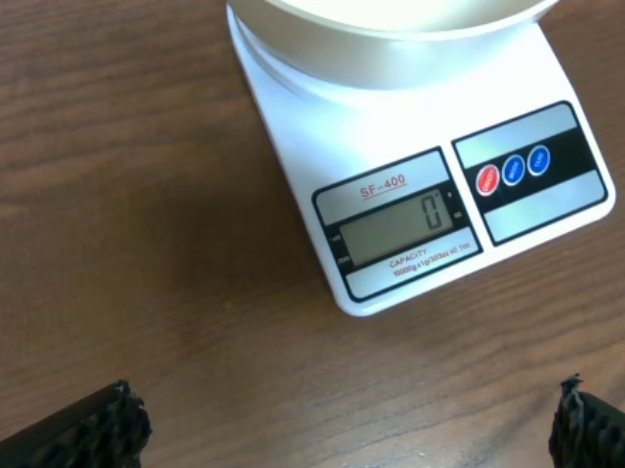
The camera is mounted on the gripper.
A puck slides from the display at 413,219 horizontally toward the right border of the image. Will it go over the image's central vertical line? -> no
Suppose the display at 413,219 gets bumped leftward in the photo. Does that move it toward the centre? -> yes
